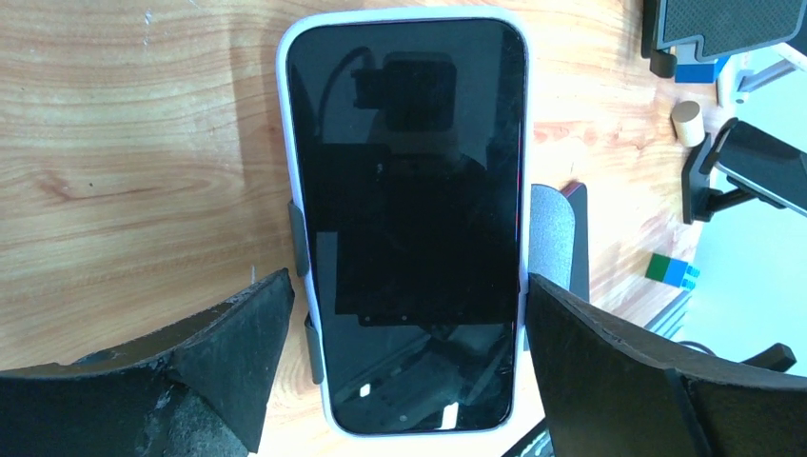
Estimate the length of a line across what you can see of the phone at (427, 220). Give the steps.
Actual size: about 7.0 cm
Edge pixels: (304, 227), (521, 215)
Apparent size = sqrt((521 - 304)^2 + (227 - 215)^2) = 217 px
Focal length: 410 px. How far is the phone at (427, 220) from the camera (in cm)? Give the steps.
Distance = focal length * actual size / apparent size = 410 * 7.0 / 217 = 13.2 cm
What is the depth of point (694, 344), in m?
0.75
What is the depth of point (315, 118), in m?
0.12
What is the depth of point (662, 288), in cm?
57.7
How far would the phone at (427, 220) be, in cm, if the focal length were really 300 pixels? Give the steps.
Distance = focal length * actual size / apparent size = 300 * 7.0 / 217 = 9.7 cm
